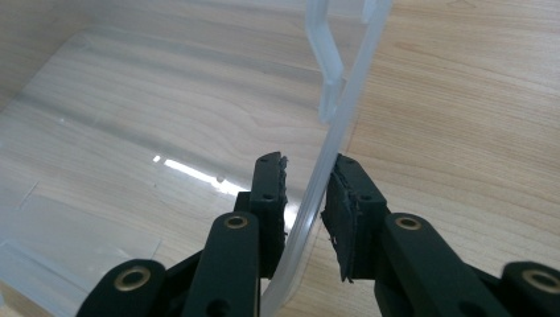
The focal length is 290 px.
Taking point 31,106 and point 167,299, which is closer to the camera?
point 167,299

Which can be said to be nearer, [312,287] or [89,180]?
[312,287]

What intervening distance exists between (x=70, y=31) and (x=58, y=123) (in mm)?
123

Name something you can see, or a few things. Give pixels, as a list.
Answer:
- clear box (192, 173)

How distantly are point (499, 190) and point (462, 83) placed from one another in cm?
8.1

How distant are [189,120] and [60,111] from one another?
12.7cm

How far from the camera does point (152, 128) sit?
22.8 centimetres

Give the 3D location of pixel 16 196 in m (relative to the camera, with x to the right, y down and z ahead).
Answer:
(-0.202, 0.029, 0.219)

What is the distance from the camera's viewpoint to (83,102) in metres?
0.252

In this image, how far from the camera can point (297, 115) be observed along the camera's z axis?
0.699ft

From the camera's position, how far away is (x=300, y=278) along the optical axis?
165 millimetres

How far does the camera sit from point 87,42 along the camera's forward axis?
0.289 meters

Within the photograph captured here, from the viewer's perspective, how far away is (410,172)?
0.597 feet

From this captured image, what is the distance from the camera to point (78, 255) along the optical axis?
7.50 inches

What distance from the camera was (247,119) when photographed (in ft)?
0.715

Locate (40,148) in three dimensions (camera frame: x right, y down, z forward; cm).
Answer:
(-19.9, -0.8, 23.7)

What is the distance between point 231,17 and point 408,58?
16.5cm

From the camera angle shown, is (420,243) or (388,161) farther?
(388,161)
